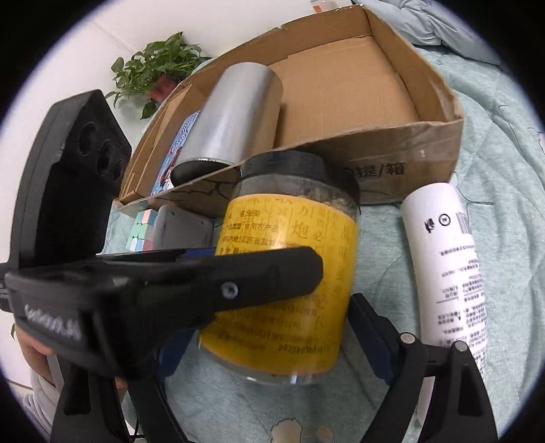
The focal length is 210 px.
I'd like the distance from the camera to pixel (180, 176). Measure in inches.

Around 6.3 inches.

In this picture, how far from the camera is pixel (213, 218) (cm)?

Maybe 21.6 centimeters.

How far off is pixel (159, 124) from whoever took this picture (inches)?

I'd estimate 13.1 inches.

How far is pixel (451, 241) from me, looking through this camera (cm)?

7.7 centimeters, roughly.

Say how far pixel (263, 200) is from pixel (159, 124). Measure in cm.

roughly 38.6 centimeters

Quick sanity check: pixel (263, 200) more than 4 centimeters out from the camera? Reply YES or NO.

YES

